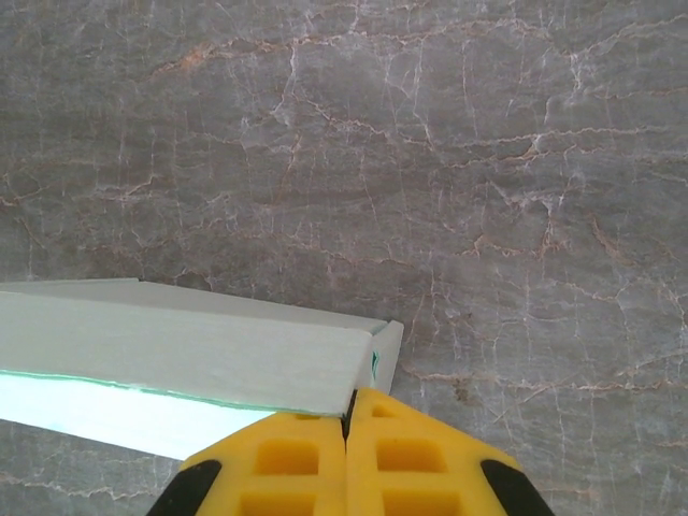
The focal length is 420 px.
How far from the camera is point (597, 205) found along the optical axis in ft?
0.660

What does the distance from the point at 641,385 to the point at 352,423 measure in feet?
0.598

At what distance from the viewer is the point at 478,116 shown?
0.214 meters

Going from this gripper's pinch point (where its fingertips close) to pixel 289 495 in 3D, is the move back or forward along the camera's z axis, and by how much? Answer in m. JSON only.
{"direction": "back", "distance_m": 0.036}

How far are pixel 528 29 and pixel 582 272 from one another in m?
0.126

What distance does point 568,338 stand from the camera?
0.655ft

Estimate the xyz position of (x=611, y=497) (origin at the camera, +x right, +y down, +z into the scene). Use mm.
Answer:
(121, 112, 192)

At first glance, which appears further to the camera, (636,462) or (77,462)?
(77,462)

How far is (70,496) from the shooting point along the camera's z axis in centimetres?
24.0

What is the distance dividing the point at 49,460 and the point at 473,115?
1.010 ft

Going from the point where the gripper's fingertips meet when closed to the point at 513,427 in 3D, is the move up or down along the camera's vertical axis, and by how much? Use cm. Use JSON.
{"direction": "down", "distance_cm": 4.8}

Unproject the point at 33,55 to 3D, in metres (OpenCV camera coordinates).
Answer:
(-0.200, -0.127, 0.265)

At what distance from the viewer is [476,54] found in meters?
0.216

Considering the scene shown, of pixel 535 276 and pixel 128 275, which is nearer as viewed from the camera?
pixel 535 276

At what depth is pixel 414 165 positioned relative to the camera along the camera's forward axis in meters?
0.218

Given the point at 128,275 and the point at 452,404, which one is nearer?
the point at 452,404

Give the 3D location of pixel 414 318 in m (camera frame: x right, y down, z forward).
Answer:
(0.033, 0.033, 0.213)

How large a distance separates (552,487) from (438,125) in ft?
0.607

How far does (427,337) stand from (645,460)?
11.2cm

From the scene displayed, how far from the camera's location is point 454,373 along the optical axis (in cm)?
20.8

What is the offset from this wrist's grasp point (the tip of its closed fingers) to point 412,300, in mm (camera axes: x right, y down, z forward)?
(32, -12, 121)

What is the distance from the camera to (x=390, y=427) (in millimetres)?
73

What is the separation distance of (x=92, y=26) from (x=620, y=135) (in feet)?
1.011

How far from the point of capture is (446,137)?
21.6 centimetres

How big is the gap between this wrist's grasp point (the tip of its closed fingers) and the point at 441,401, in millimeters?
129
